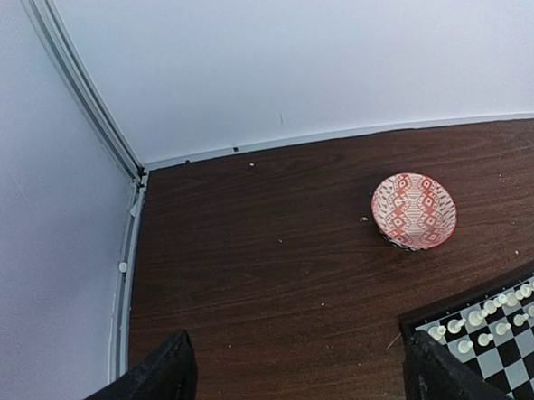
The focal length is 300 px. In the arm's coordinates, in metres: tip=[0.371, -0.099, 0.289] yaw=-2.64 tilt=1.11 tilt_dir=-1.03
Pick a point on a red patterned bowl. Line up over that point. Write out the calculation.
Red patterned bowl: pixel (412, 206)
Where the gripper would land: (318, 386)
Gap right in the picture ≈ 0.147 m
Gap up in the picture ≈ 0.237 m
Picture right, in the arm's axes = (cos(yaw), sin(yaw)) = (cos(-2.64), sin(-2.64)) = (-0.877, -0.481)
Picture up, in the arm's axes = (-sin(yaw), cos(yaw)) = (0.481, -0.877)
Move = gap right × picture right + gap up × picture up = 0.147 × (-0.877, -0.481) + 0.237 × (0.481, -0.877) = (-0.015, -0.279) m
Target = tip + move = (0.371, -0.099) + (-0.015, -0.279) = (0.356, -0.378) m
Distance to move = √((-0.015)² + (-0.279)²) = 0.279 m
Lined up to begin with (within 0.02 m)? 0.279 ≥ 0.02, so no
